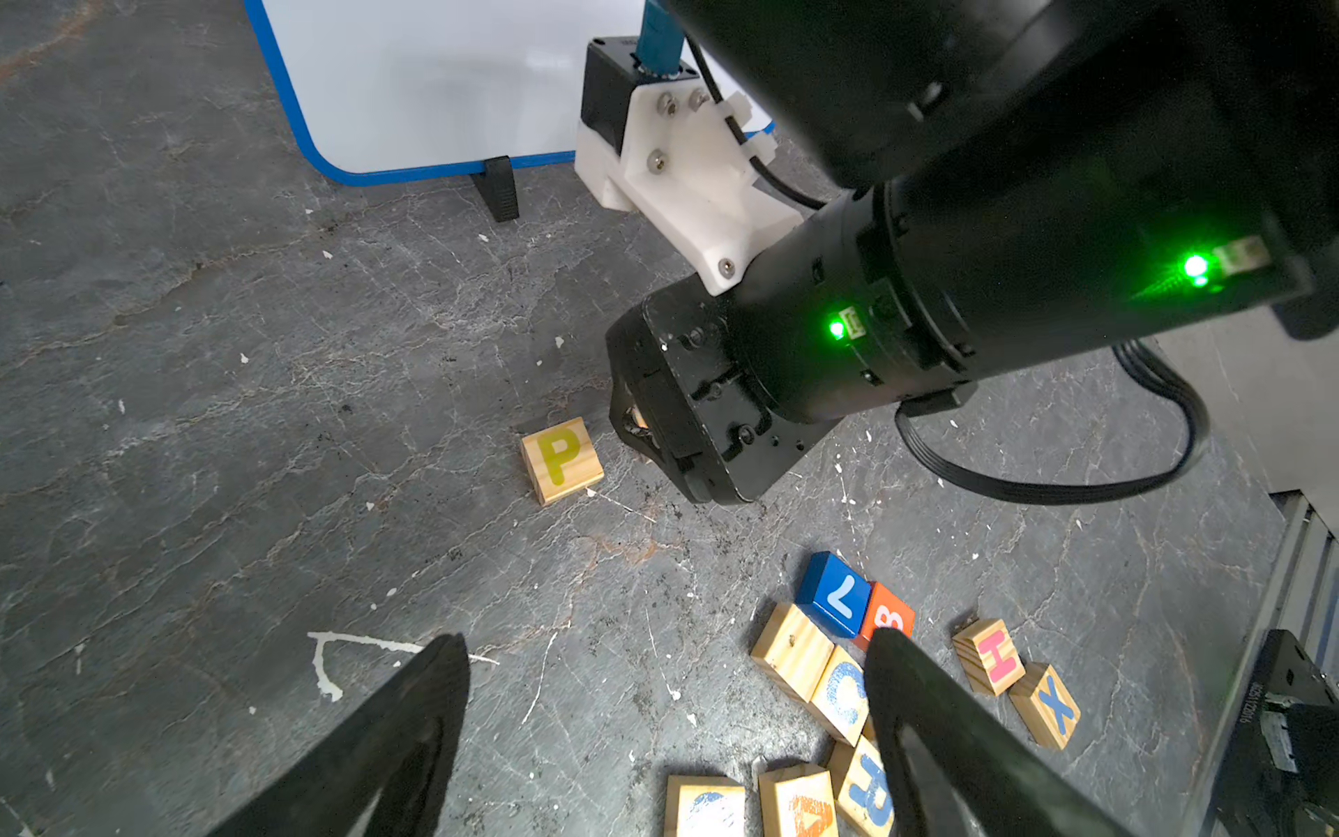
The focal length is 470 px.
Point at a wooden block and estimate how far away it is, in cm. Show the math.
Pixel: (565, 469)
Edges: (529, 474), (593, 447)
Size in pixels = sqrt((593 - 529)**2 + (474 - 447)**2) = 69 px
True size ~ 3.1 cm
Depth = focal length * true size / size in pixels = 470 * 3.1 / 69 = 21.1 cm
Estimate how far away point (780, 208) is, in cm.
16.0
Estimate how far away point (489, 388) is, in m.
0.229
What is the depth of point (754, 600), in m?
0.241
